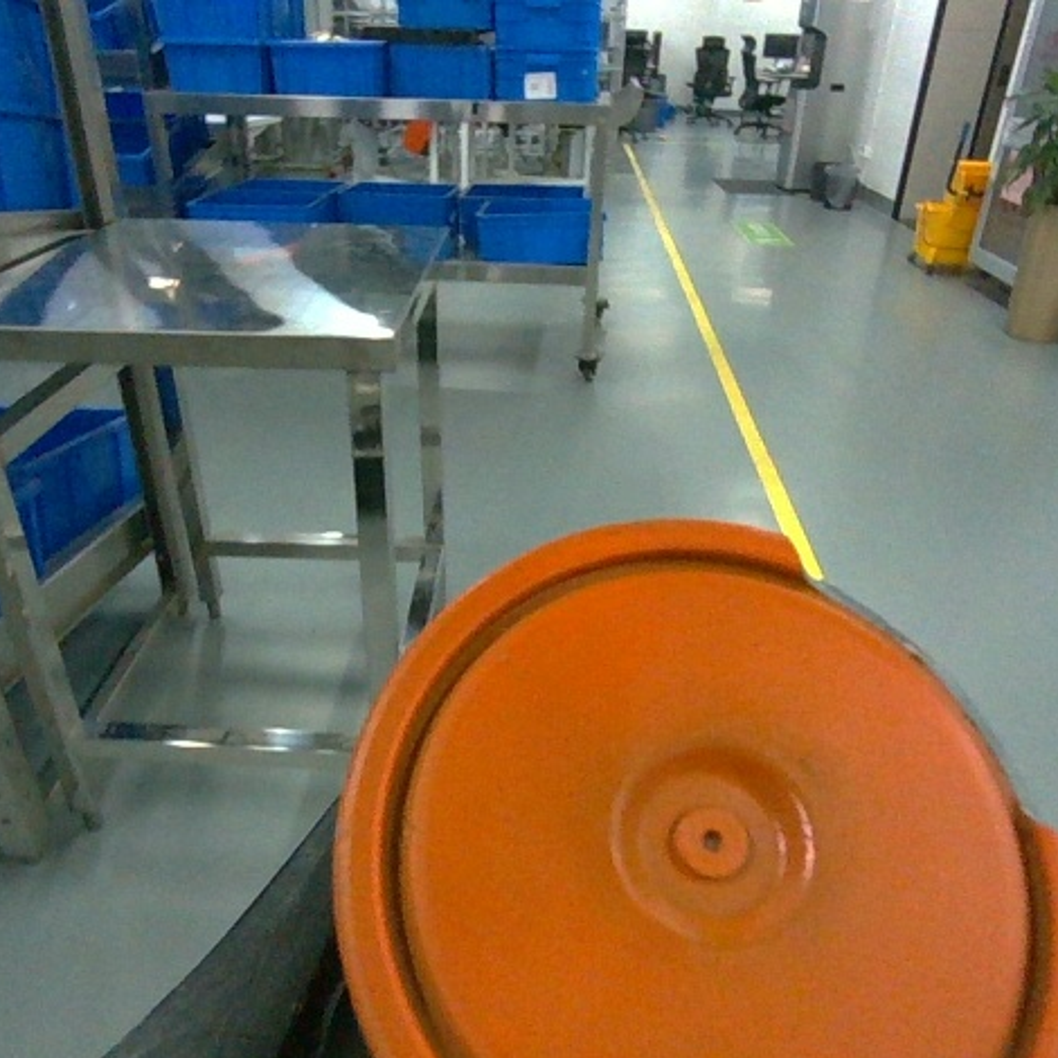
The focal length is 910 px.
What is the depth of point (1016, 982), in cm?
6.5
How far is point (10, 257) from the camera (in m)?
1.193
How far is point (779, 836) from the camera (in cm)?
6.9
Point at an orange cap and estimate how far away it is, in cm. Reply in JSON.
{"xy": [678, 827], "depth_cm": 6.9}
